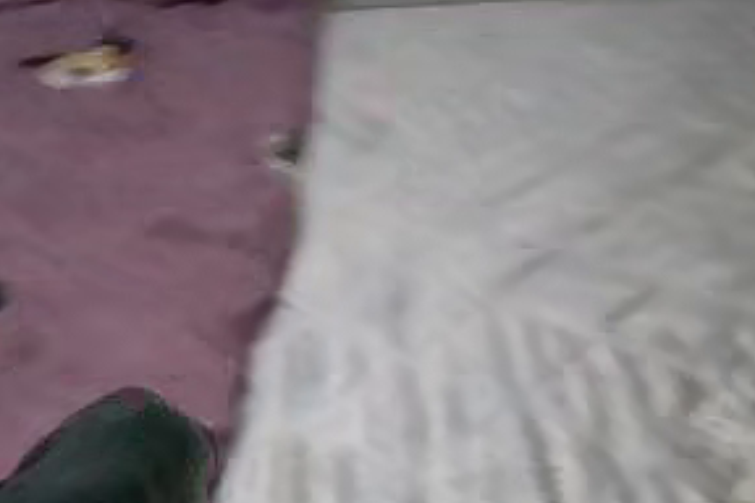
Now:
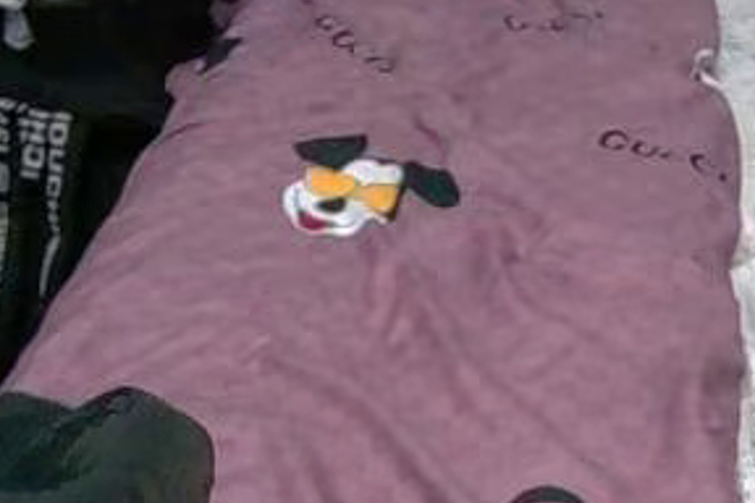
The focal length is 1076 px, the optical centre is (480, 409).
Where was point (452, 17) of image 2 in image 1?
[45, 127]
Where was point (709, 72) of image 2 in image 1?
[283, 156]
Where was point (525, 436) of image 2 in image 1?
out of view
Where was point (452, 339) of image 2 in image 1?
out of view
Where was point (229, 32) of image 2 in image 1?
out of view
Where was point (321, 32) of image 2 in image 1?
out of view
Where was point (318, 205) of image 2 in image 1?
out of view
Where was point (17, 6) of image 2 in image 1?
out of view
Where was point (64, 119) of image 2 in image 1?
out of view
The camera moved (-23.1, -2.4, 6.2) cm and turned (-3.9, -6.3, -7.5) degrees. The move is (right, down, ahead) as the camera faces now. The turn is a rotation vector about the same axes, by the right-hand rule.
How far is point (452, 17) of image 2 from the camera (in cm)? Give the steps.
Same point in image 1: (45, 127)
Lens distortion: small
Without the rotation = (45, 127) rotated by (3.9, 6.3, 7.5) degrees = (213, 12)
Parallax in x = 213 − 452 = -239 px
Pixels from centre = 213 − 480 = -267 px
Depth = (focal length × move right − pixels from centre × move ahead) ÷ parallax = (1076 × (-23.1) − (-267) × 6.2) ÷ (-239) = (-24855.6 − (-1655.4)) ÷ (-239) = -23200.2 ÷ (-239) = 97.1 cm
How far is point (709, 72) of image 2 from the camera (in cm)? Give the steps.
Same point in image 1: (283, 156)
Lens distortion: small
Without the rotation = (283, 156) rotated by (3.9, 6.3, 7.5) degrees = (440, 65)
Parallax in x = 440 − 709 = -269 px
Pixels from centre = 440 − 480 = -40 px
Depth = (focal length × move right − pixels from centre × move ahead) ÷ parallax = (1076 × (-23.1) − (-40) × 6.2) ÷ (-269) = (-24855.6 − (-248)) ÷ (-269) = -24607.6 ÷ (-269) = 91.5 cm
